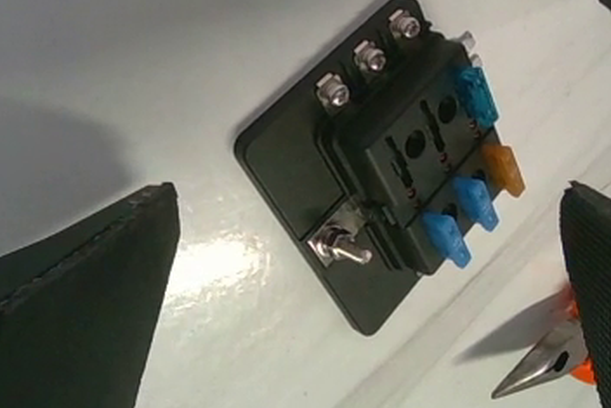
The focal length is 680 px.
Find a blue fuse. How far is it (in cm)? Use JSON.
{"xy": [443, 230], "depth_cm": 18.9}
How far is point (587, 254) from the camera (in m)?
0.131
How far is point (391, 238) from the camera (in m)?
0.197
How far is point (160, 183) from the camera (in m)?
0.159
